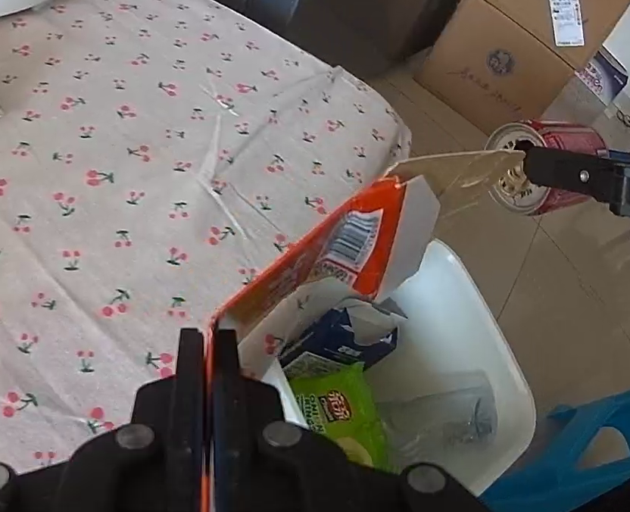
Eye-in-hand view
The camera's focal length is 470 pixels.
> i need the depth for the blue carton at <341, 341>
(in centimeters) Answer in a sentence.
Seen from the camera, the blue carton at <341, 341> lies at a depth of 46.1 cm.
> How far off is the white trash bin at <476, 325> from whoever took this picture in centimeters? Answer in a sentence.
In this image, the depth of the white trash bin at <476, 325> is roughly 42.0 cm.
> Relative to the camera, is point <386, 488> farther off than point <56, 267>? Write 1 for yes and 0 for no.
0
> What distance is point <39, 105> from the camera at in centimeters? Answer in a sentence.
In this image, the depth of point <39, 105> is roughly 27.3 cm.
